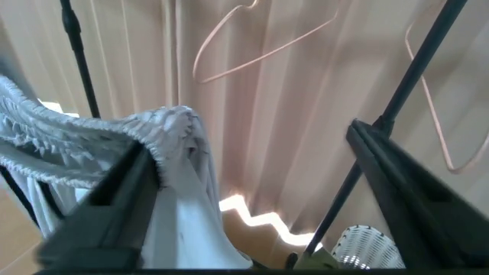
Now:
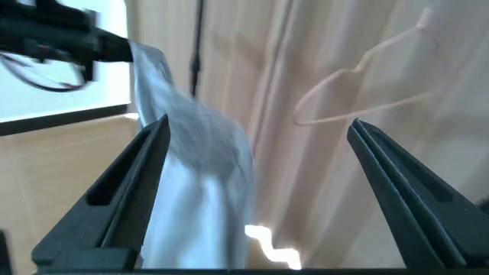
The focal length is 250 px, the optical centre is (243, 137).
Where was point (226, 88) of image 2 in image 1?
[126, 47]
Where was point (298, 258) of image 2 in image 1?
[245, 201]
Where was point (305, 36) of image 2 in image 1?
out of view
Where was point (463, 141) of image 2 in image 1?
[362, 62]
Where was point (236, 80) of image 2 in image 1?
[135, 36]
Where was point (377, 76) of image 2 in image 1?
[281, 9]
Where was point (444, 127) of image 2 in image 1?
[346, 51]
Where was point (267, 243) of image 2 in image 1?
hidden
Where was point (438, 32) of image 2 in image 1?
out of view
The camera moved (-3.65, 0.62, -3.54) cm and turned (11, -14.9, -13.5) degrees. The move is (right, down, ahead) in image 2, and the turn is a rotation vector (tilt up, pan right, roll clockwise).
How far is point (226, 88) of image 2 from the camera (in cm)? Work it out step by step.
Match in image 1: (126, 47)
Lens distortion: small
Corrected for the turn = (126, 47) rotated by (-11, 14.9, 13.5) degrees = (217, 88)
Shift in x = 217 - 226 = -9 px, too small to triangulate
Depth by eye ≈ 106.6 cm
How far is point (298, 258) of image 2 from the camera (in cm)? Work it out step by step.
Match in image 1: (245, 201)
Lens distortion: small
Corrected for the turn = (245, 201) rotated by (-11, 14.9, 13.5) degrees = (291, 265)
Shift in x = 291 - 298 = -7 px, too small to triangulate
Depth by eye ≈ 108.2 cm
